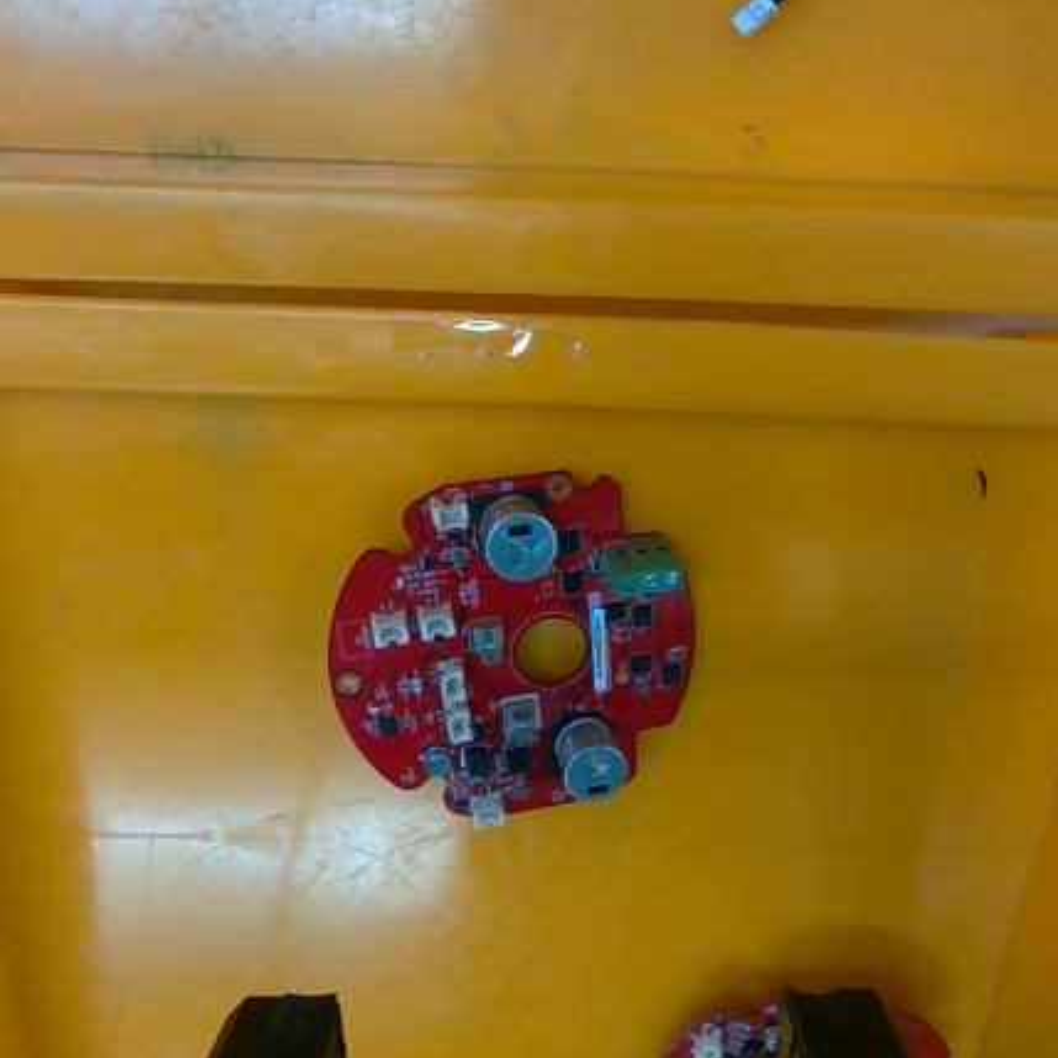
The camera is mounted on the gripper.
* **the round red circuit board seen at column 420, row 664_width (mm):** 91
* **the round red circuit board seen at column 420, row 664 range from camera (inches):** 9.3
